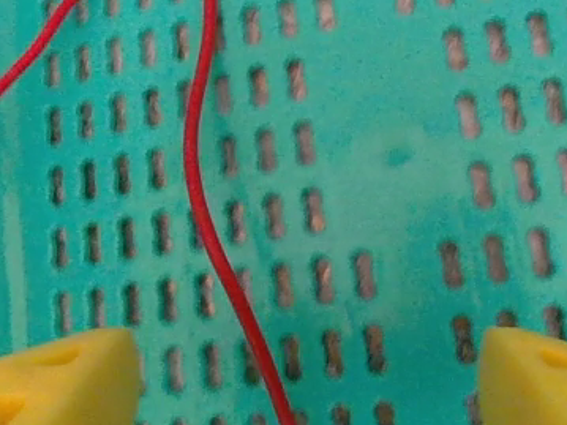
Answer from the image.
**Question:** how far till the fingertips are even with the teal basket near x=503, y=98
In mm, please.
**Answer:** Still 54 mm.

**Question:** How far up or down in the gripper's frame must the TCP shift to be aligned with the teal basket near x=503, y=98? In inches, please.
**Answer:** Shift 0.8 in up.

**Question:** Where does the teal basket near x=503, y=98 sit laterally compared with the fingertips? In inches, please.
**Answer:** That's 1.6 in right.

